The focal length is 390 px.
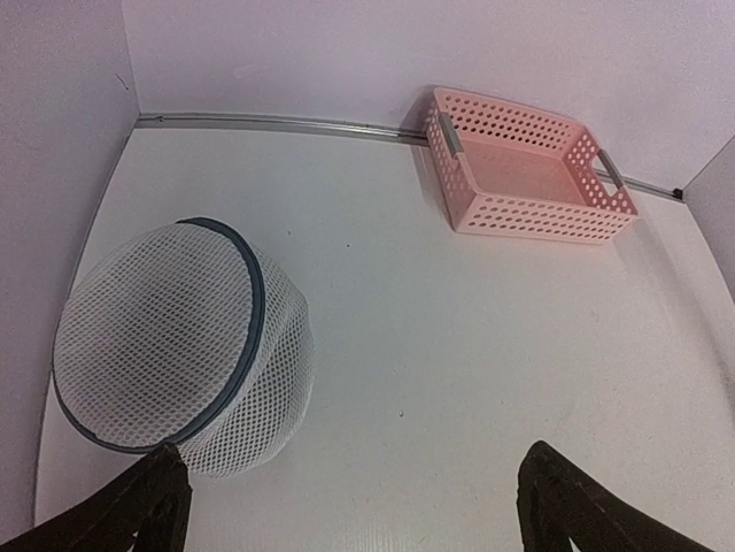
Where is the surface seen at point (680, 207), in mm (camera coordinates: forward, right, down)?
(663, 720, -139)

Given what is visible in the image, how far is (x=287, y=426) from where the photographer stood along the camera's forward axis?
0.875ft

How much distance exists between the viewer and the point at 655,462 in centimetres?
34.8

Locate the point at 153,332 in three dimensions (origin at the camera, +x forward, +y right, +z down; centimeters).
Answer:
(22.0, -12.8, 3.9)

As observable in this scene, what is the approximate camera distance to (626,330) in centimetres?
44.4

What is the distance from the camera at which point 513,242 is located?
482 mm

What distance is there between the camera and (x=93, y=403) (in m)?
0.184

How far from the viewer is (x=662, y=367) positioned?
0.424 metres

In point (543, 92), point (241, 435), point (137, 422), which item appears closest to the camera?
point (137, 422)

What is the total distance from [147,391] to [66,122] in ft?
1.041

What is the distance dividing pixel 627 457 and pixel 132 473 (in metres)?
0.493

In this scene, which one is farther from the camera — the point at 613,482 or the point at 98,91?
the point at 98,91

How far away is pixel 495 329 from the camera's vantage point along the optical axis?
1.335 ft

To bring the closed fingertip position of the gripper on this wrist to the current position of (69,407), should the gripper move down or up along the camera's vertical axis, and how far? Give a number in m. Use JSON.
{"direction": "down", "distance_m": 0.030}

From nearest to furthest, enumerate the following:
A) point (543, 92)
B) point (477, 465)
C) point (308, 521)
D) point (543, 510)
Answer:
point (543, 510), point (308, 521), point (477, 465), point (543, 92)

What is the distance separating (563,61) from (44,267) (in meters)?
0.715

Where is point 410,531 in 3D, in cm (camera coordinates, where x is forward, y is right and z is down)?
(28.4, 4.5, 22.5)

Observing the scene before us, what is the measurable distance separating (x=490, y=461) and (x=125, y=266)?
0.356 metres

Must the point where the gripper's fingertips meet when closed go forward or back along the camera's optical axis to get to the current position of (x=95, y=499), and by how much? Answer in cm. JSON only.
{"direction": "back", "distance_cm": 3.4}

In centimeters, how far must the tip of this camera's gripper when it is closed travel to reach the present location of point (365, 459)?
24.7

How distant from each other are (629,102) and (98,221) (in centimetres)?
82.8

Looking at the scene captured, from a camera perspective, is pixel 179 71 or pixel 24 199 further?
pixel 179 71

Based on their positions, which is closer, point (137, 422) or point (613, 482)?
point (137, 422)

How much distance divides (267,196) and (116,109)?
25.0 centimetres

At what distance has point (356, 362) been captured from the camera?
360mm

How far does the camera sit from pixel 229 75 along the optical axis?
48.0 cm

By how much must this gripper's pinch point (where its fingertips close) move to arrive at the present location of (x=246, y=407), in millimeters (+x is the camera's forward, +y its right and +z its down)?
(153, -74, 40)
